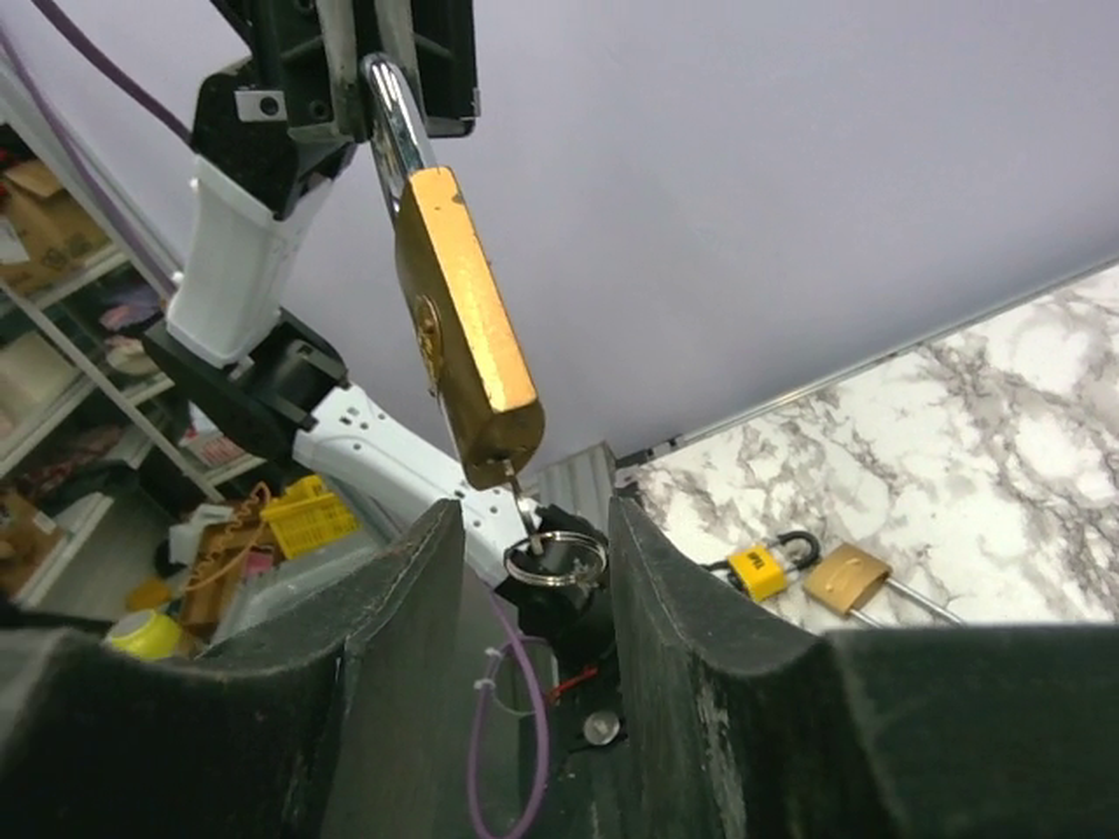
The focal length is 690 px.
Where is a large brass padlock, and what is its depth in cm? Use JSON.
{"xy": [479, 376], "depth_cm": 11.9}
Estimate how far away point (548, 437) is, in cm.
85.9
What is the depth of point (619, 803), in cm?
49.6
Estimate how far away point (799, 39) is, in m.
0.621
